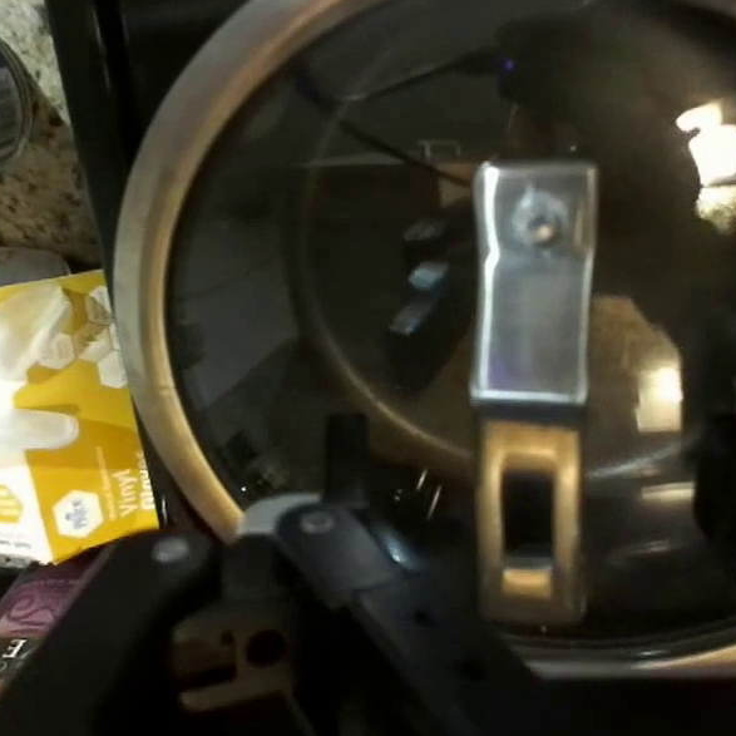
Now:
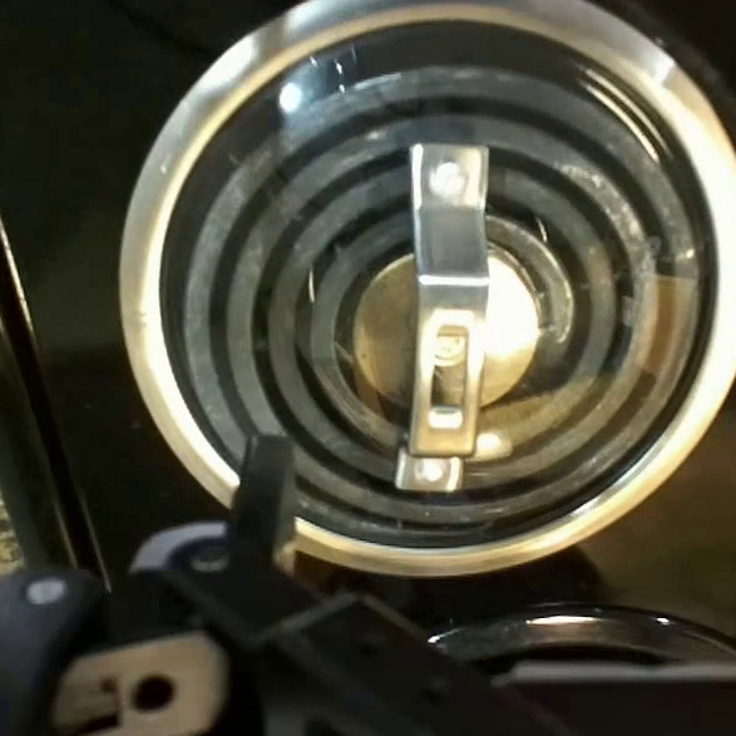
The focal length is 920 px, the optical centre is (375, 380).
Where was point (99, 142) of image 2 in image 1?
out of view
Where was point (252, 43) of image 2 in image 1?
out of view
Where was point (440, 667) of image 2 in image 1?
on the gripper
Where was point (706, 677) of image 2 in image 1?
on the gripper
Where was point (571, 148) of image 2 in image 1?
out of view
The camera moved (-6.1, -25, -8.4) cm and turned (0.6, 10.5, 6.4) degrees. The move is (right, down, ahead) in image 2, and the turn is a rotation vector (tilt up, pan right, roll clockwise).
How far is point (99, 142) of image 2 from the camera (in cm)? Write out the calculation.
In image 1: out of view, so can't triangulate
Depth by eye ≈ 25.5 cm
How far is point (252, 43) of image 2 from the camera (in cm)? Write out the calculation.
In image 1: out of view, so can't triangulate
Depth by eye ≈ 24.1 cm
